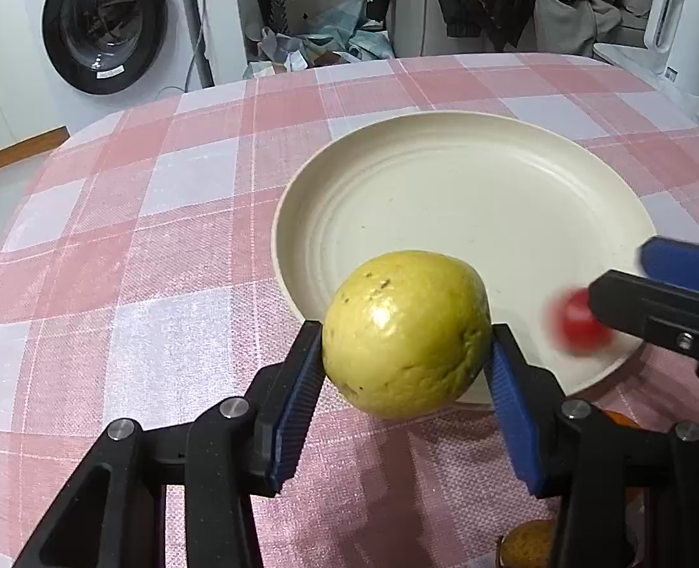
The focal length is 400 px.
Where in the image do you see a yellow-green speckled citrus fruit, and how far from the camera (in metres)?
[407,334], 0.092 metres

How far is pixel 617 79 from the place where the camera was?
1.069 ft

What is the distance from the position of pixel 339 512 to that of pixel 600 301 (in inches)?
4.67

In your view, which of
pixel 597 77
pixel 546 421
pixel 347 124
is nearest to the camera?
pixel 546 421

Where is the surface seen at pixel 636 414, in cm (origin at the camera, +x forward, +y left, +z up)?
(13.3, -11.9, -6.2)

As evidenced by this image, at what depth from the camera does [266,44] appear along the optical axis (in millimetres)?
1094

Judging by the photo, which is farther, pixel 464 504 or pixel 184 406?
pixel 184 406

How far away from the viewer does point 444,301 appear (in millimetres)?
96

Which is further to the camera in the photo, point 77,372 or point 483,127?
point 483,127

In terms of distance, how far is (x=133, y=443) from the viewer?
7.2 centimetres

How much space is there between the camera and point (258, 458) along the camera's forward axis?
0.074 metres

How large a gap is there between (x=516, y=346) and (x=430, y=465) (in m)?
0.065

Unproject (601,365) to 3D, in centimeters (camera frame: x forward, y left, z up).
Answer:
(12.9, -9.5, -3.5)

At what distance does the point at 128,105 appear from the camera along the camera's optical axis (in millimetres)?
1071

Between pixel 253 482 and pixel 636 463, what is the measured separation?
76mm

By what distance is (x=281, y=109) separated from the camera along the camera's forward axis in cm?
31.3

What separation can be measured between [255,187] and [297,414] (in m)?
0.190

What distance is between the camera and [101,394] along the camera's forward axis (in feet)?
0.544
